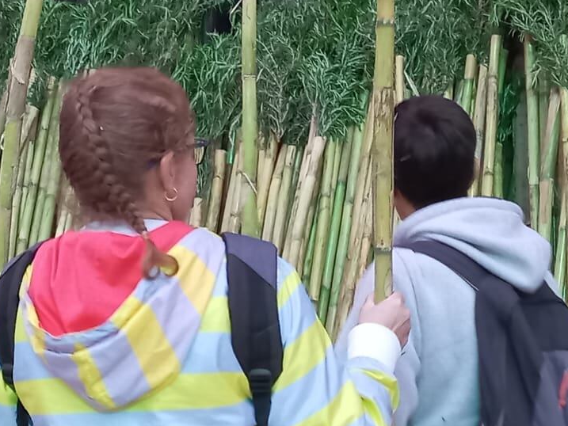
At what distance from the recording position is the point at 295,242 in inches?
127

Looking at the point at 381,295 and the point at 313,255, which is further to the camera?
the point at 313,255

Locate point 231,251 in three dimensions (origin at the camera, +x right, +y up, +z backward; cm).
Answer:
(-7, -5, -175)

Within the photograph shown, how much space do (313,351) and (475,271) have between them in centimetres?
54

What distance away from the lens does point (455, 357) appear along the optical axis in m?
2.17

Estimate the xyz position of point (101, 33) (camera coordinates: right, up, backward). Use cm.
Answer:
(-50, 49, -372)

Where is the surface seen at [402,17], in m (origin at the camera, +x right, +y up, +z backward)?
(0.29, 0.48, -3.32)

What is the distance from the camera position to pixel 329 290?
3184 millimetres

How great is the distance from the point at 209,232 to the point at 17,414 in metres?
0.38

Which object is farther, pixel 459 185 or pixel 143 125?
pixel 459 185

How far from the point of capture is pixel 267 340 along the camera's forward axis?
1.71m

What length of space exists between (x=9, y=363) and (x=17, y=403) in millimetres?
69

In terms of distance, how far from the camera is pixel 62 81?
145 inches

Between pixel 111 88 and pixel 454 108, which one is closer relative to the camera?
pixel 111 88

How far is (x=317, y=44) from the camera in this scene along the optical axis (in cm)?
345

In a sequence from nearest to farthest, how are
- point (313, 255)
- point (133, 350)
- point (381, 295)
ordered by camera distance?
1. point (133, 350)
2. point (381, 295)
3. point (313, 255)

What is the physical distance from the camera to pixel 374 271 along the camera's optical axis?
210cm

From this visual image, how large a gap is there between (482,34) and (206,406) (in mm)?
1799

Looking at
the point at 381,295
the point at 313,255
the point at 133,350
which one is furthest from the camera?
the point at 313,255

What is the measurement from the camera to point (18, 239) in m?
3.48

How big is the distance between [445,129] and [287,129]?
1149mm

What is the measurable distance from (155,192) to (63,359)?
0.83 ft

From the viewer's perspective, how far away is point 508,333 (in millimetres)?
2162
